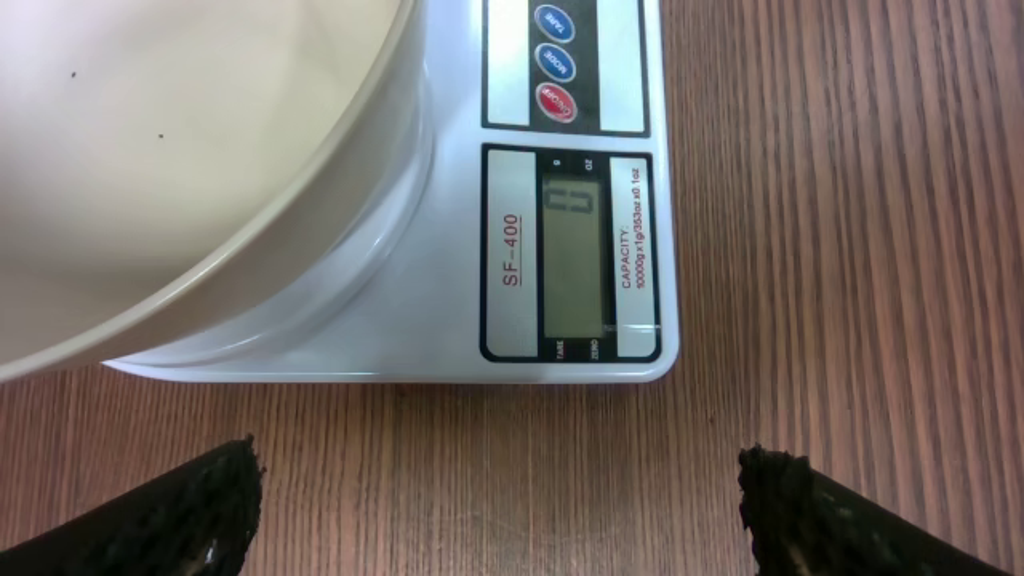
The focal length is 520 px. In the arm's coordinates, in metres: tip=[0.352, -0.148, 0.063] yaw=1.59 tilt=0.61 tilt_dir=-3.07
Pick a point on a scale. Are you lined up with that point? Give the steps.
Scale: at (496, 279)
Going straight down, the gripper lands at: (517, 428)
Gap right in the picture ≈ -0.006 m
Gap up in the picture ≈ 0.046 m
Picture right, in the arm's axes = (cos(yaw), sin(yaw)) = (cos(1.59), sin(1.59)) = (-0.019, 1.000)
Picture up, in the arm's axes = (-sin(yaw), cos(yaw)) = (-1.000, -0.019)
Move = gap right × picture right + gap up × picture up = -0.006 × (-0.019, 1.000) + 0.046 × (-1.000, -0.019) = (-0.046, -0.007) m
Target = tip + move = (0.352, -0.148) + (-0.046, -0.007) = (0.306, -0.155) m
Length of the move = √((-0.046)² + (-0.007)²) = 0.047 m
Lined up (within 0.02 m)? 0.047 ≥ 0.02, so no
